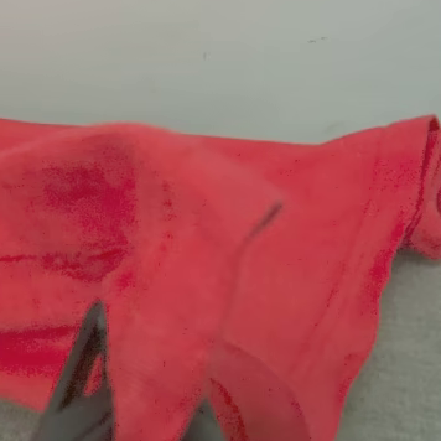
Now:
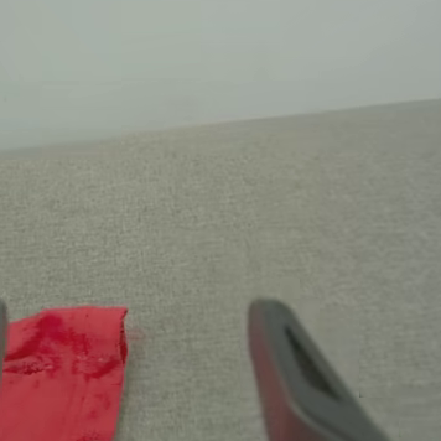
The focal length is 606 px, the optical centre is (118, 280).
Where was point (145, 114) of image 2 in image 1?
[376, 117]
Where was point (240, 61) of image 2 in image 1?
out of view
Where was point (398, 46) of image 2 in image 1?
out of view
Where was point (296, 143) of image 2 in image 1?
out of view
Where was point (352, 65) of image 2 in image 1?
out of view
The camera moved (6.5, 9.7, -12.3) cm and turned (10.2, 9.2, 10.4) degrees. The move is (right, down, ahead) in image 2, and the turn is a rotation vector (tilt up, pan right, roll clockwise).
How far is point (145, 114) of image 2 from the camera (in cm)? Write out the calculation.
Match in image 1: (376, 117)
Lens distortion: small
With the camera's turn undone = (376, 117) rotated by (-10.2, -9.2, -10.4) degrees = (240, 202)
Disparity in x = 240 - 145 = 95 px
Pixels from centre = 240 - 118 = 122 px
Depth = (focal length * move right - pixels from centre * move ahead) / disparity = (606 * 6.5 - 122 * (-12.3)) / 95 = (3939 - (-1500.6)) / 95 = 5439.6 / 95 = 57.3 cm
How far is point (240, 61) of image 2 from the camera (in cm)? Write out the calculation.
Match in image 1: out of view, so can't triangulate
Estimated depth ≈ 53.9 cm
